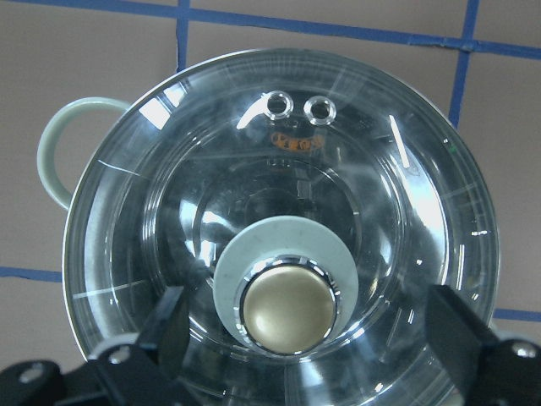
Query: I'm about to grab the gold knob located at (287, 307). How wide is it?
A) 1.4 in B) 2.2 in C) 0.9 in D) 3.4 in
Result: A
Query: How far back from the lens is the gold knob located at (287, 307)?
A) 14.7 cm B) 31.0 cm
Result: A
